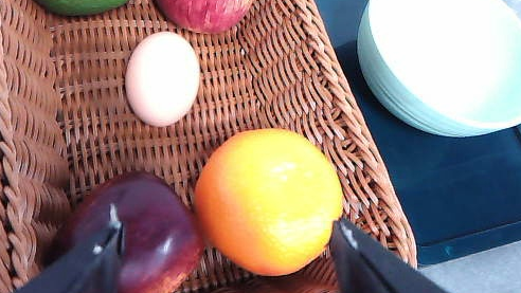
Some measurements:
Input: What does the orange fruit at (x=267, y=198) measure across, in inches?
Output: The orange fruit at (x=267, y=198): about 2.9in.
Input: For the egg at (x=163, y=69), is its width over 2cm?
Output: Yes
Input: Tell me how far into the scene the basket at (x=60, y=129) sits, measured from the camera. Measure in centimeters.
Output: That's 28.1cm.
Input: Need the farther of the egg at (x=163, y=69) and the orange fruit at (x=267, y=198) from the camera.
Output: It would be the egg.
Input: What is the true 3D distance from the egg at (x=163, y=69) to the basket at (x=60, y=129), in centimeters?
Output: They're about 7.1cm apart.
